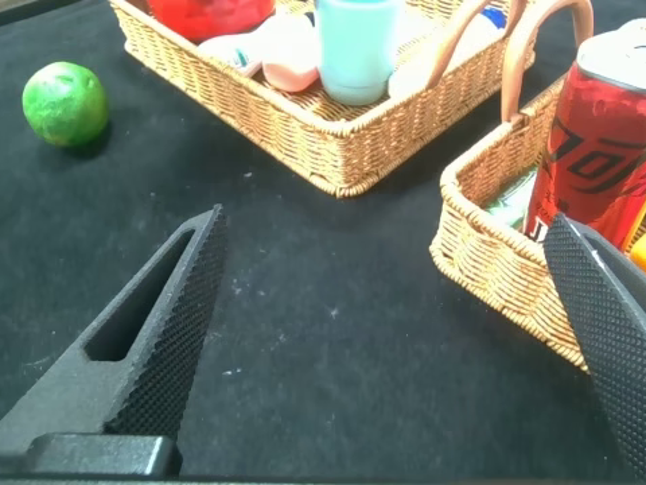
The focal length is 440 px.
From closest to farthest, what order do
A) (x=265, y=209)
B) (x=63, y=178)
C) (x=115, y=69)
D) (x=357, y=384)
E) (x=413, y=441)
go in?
(x=413, y=441), (x=357, y=384), (x=265, y=209), (x=63, y=178), (x=115, y=69)

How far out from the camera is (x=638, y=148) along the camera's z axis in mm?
174

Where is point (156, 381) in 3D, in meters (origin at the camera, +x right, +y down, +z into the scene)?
(-0.030, 0.025, 0.081)

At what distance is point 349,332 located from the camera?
0.278 metres

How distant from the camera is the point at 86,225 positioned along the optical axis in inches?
14.23

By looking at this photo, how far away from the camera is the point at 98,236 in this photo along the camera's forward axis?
35.2 cm

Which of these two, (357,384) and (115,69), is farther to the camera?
(115,69)

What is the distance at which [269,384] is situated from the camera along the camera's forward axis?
26.2 centimetres

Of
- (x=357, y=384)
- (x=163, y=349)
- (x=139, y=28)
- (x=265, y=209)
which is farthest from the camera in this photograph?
(x=139, y=28)

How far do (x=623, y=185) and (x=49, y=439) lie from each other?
0.223 meters

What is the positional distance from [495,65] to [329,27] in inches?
6.51

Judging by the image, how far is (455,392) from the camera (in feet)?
0.807

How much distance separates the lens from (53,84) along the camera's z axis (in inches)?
15.54

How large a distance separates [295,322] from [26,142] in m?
0.344

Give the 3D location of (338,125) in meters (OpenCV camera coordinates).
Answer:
(0.012, -0.082, 0.308)

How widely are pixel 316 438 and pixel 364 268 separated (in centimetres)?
11.8

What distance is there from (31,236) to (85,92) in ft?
0.455

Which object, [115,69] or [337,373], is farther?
[115,69]

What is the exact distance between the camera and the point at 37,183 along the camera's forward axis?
1.312 feet

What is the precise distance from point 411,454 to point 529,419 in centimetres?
6.9

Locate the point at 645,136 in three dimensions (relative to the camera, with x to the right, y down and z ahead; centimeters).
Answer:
(13.3, -4.4, 17.0)

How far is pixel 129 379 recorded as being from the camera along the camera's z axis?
0.245ft

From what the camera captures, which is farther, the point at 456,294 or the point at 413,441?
the point at 456,294
